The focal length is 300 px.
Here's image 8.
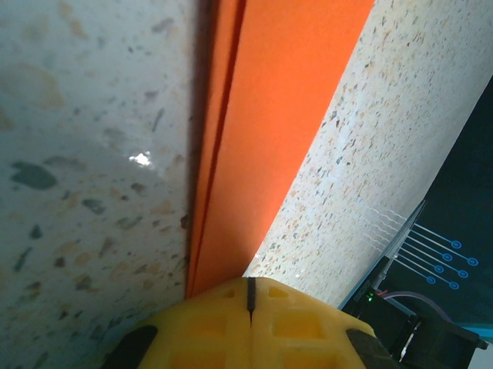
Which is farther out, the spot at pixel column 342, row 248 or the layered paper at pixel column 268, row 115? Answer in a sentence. The more distant is the spot at pixel column 342, row 248.
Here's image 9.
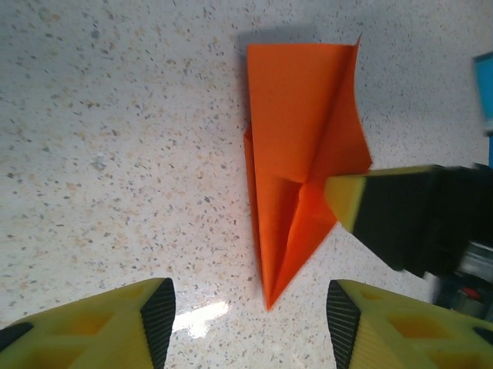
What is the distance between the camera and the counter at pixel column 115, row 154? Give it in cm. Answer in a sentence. The depth is 17.3cm.
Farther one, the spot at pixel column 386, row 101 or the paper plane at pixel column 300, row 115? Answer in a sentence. I'd go with the spot at pixel column 386, row 101.
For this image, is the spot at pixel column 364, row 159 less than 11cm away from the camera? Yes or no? No.
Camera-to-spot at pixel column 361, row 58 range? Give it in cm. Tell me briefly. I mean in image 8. Estimated at 8.6cm.
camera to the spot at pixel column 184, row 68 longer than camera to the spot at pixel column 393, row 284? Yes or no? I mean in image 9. No.
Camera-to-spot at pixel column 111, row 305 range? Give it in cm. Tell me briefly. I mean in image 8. About 5.6cm from the camera.
